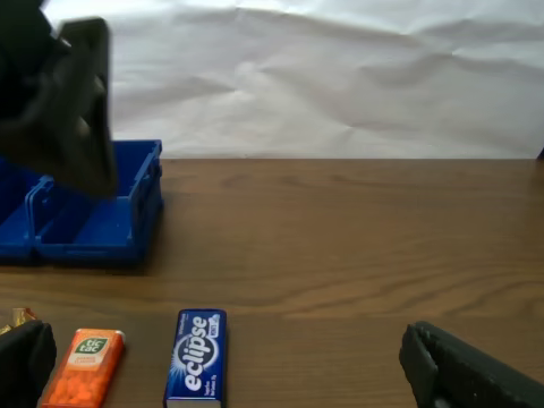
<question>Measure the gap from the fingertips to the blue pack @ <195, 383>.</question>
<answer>17 centimetres</answer>
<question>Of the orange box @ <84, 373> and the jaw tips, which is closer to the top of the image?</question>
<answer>the jaw tips</answer>
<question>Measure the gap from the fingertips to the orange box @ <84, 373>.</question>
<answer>21 centimetres</answer>
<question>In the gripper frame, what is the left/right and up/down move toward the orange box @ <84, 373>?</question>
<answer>left: 11 centimetres / down: 15 centimetres</answer>
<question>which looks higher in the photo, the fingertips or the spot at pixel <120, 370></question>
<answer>the fingertips</answer>
